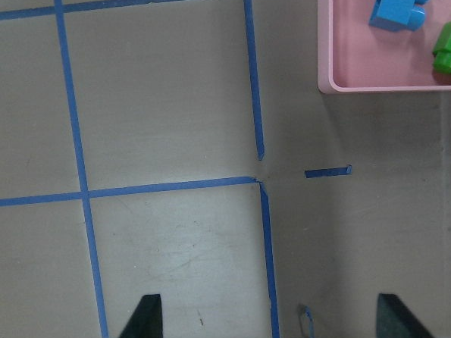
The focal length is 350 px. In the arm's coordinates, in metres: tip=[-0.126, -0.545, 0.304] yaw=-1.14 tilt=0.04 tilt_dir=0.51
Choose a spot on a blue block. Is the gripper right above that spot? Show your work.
Blue block: at (396, 12)
Going straight down, the gripper lands at: (256, 200)
Gap right in the image ≈ 0.166 m
Gap up in the image ≈ 0.223 m
Image right, in the arm's axes = (cos(yaw), sin(yaw)) = (cos(-1.14), sin(-1.14)) = (0.418, -0.909)
Image up, in the arm's axes = (-sin(yaw), cos(yaw)) = (0.909, 0.418)
Move = gap right * image right + gap up * image up = 0.166 * (0.418, -0.909) + 0.223 * (0.909, 0.418) = (0.272, -0.058) m
Target = tip + move = (-0.126, -0.545) + (0.272, -0.058) = (0.146, -0.603) m
Distance to move = sqrt(0.272^2 + (-0.058)^2) = 0.278 m
Lined up (within 0.02 m)? 0.278 >= 0.02, so no
